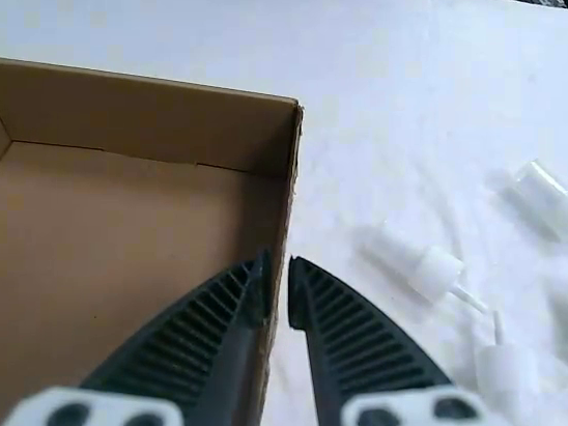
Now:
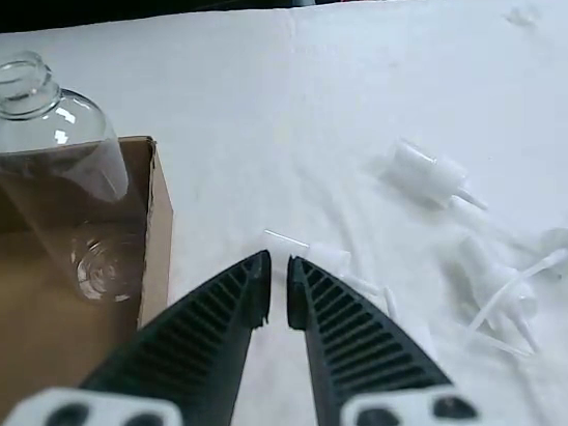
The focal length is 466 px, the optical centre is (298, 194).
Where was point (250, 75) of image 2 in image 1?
[381, 54]
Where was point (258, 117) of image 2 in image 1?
[384, 101]
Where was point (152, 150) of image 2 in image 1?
[299, 116]
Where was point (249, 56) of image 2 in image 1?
[382, 34]
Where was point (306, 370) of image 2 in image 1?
hidden
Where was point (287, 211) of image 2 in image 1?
[401, 205]
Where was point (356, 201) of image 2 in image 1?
[472, 212]
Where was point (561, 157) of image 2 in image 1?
out of view
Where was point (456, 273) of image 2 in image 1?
[566, 312]
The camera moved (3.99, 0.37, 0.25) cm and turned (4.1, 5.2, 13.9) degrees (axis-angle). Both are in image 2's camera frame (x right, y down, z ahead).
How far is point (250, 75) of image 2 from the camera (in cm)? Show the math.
Same point in image 1: (381, 54)
Lens distortion: small
Without the rotation = (381, 54) rotated by (-4.1, -5.2, -13.9) degrees = (306, 80)
Parallax in x = 306 - 250 = 56 px
Pixels from centre = 306 - 298 = 8 px
Depth = (focal length * move right - pixels from centre * move ahead) / parallax = (466 * 3.99 - 8 * 0.25) / 56 = (1859.34 - 2) / 56 = 1857.34 / 56 = 33.2 cm
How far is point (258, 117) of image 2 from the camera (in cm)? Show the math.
Same point in image 1: (384, 101)
Lens distortion: small
Without the rotation = (384, 101) rotated by (-4.1, -5.2, -13.9) degrees = (320, 123)
Parallax in x = 320 - 258 = 62 px
Pixels from centre = 320 - 298 = 22 px
Depth = (focal length * move right - pixels from centre * move ahead) / parallax = (466 * 3.99 - 22 * 0.25) / 62 = (1859.34 - 5.5) / 62 = 1853.84 / 62 = 29.9 cm
